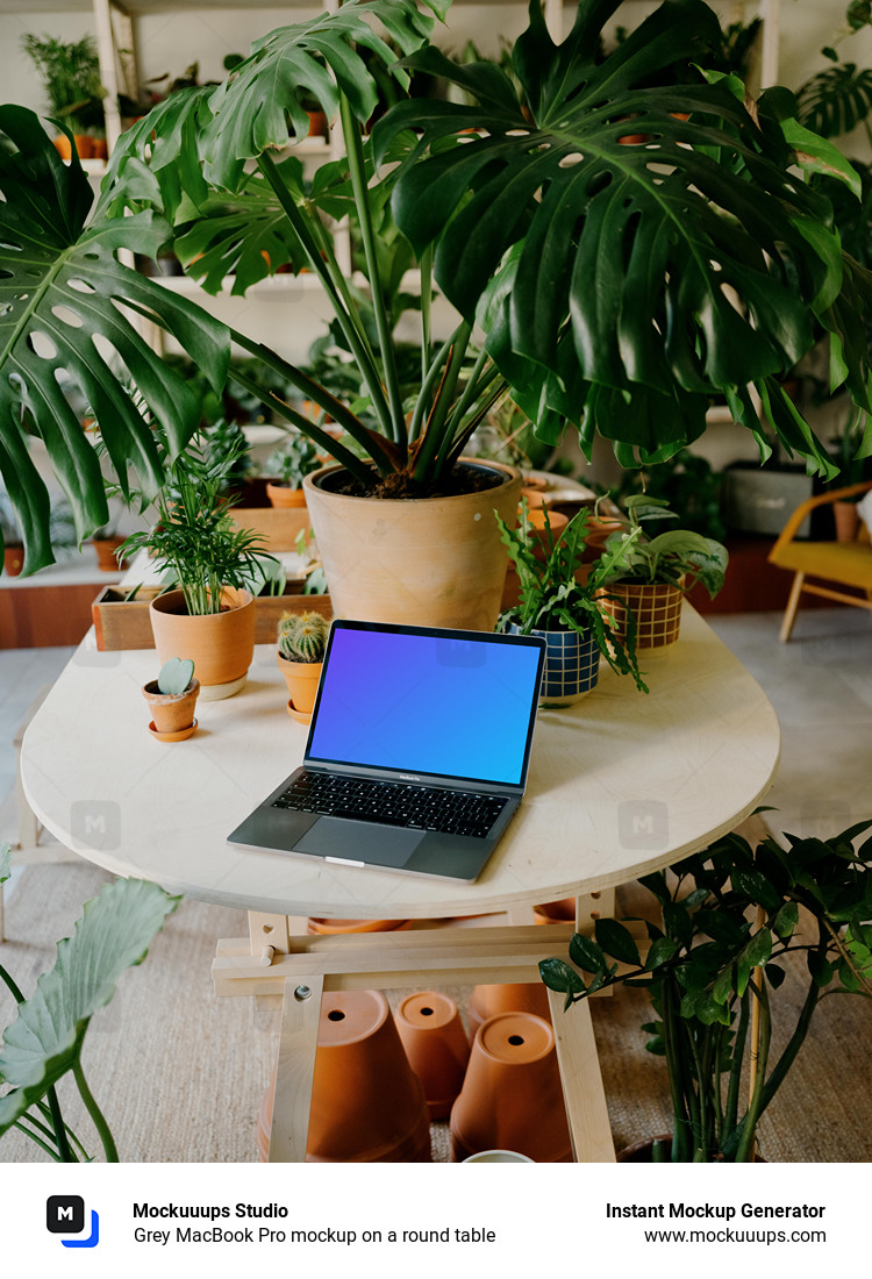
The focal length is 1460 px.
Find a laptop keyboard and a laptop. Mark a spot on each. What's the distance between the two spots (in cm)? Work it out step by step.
Laptop keyboard: at (393, 804), depth ~ 184.0 cm
Laptop: at (409, 752), depth ~ 189.9 cm
Difference across the image ~ 6.3 cm
Depth difference = 189.9 - 184.0 = 5.9 cm
Total distance = sqrt(difference across the image**2 + depth difference**2) = sqrt(6.3**2 + 5.9**2) = 8.6 cm
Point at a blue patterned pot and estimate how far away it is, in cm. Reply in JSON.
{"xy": [566, 665], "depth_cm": 204.7}
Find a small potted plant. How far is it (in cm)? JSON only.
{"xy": [202, 571], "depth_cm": 214.6}
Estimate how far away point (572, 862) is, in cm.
172.2
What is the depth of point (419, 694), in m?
1.92
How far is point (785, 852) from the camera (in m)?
1.84
